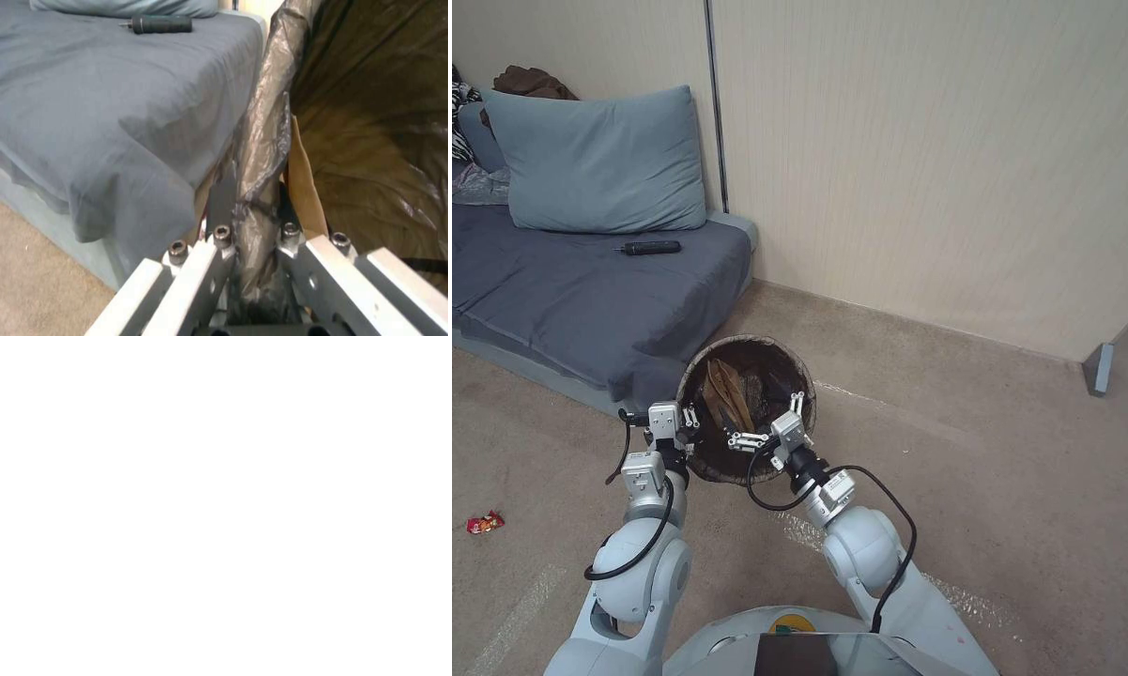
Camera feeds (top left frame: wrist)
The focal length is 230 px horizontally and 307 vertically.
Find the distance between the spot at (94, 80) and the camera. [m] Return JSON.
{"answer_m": 0.409}

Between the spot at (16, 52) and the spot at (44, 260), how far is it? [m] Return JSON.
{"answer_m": 0.340}

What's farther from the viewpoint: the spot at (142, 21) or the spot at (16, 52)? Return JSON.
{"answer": "spot at (142, 21)"}

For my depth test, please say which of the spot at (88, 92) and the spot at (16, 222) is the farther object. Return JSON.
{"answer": "spot at (16, 222)"}

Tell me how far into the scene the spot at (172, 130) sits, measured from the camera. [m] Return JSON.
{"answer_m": 0.403}

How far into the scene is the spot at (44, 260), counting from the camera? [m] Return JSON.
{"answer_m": 0.517}

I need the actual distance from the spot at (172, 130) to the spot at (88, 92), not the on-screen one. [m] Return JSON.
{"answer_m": 0.143}

